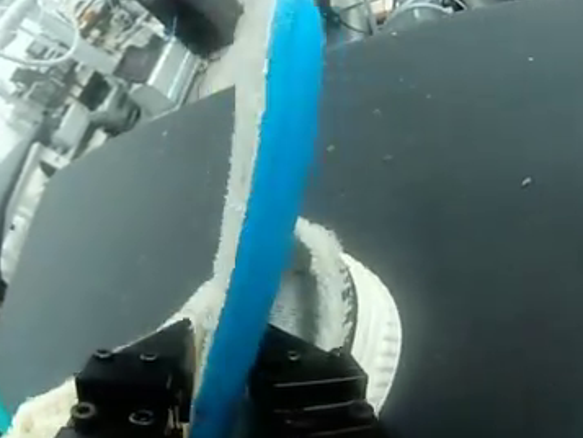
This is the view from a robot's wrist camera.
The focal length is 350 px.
[request] how far between the spot at x=151, y=69 and the spot at x=31, y=270
Give it in cm. Leave out the unit.
[reply] 164.6
[request] how far between the spot at x=319, y=213 and the spot at x=430, y=308
Give it in cm. Leave out the unit.
[reply] 7.7
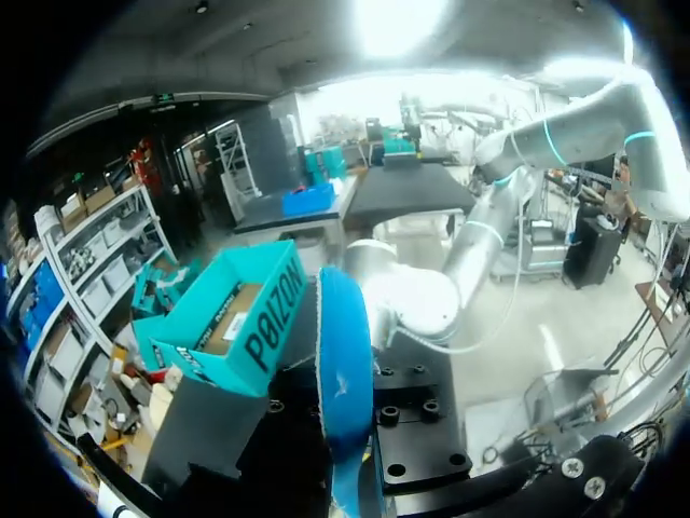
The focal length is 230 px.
[request] how far between the shoebox at x=232, y=325 and the spot at x=358, y=196
Give it in cm. Leave out the unit.
[reply] 108.8
[request] how far between the spot at x=265, y=205 and the spot at x=485, y=230
Give it in cm. Leave out the unit.
[reply] 153.9
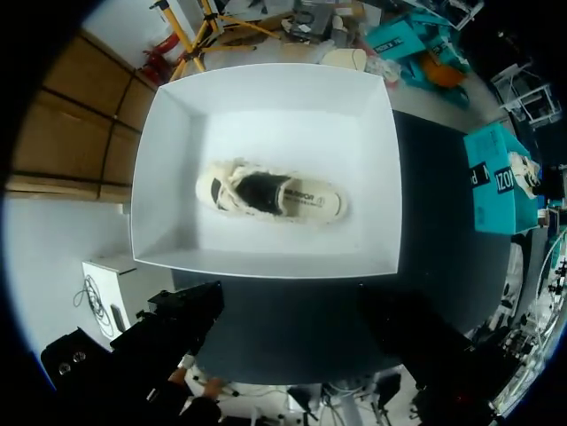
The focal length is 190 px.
[request] how far between the cream shoe at x=270, y=194 and the spot at x=201, y=195
Give it in cm. Leave out the unit.
[reply] 12.7
[request] how far between the spot at x=369, y=206 and the spot at x=167, y=236
Give it in cm. Leave out the unit.
[reply] 37.7
